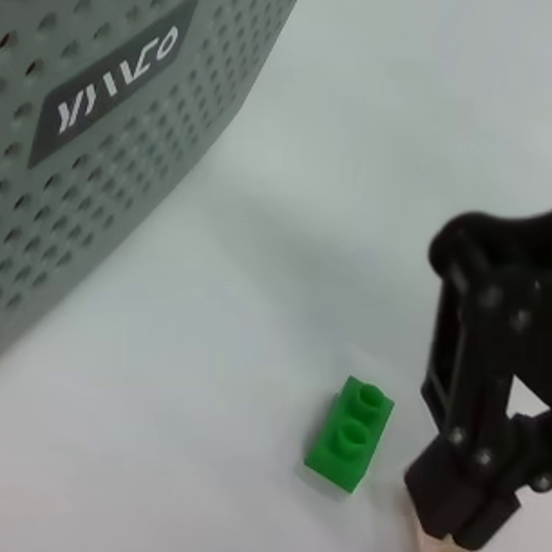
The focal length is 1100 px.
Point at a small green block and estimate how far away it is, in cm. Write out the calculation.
Location: (352, 431)
Endpoints: (324, 420), (375, 447)
Span in pixels = √((375 - 324)² + (447 - 420)²) = 58 px
True span ≈ 1.6 cm
Distance from the camera = focal length · true span / span in pixels = 1100 · 1.6 / 58 = 30.3 cm
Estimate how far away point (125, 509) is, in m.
0.278
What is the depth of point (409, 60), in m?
0.477
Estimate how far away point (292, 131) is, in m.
0.412
